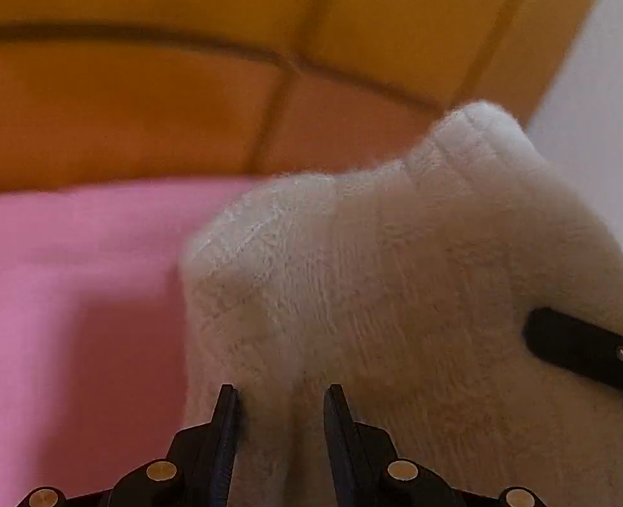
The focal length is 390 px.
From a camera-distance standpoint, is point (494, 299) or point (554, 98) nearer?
point (494, 299)

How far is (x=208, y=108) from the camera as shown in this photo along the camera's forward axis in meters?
0.449

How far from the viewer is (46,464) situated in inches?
5.85

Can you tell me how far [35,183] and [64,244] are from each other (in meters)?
0.143

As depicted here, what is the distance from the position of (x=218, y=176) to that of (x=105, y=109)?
0.196 metres

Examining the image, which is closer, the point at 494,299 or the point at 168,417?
the point at 494,299

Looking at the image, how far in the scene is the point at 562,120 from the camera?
0.899 metres

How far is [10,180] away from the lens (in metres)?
0.329

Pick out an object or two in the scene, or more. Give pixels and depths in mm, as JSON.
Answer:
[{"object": "white knit sock", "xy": [410, 308], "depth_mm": 147}]

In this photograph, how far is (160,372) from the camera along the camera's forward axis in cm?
22.9

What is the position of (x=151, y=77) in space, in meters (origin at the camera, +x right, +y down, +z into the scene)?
(-0.168, -0.198, 0.374)

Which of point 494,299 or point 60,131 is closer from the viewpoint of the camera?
point 494,299

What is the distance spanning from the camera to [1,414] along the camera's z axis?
0.507 ft

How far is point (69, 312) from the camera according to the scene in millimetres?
232

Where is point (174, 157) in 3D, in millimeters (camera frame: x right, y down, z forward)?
(-169, -123, 462)

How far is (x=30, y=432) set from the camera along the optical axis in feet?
0.515

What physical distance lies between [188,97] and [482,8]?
0.574 meters

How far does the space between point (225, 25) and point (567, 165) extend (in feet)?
3.163
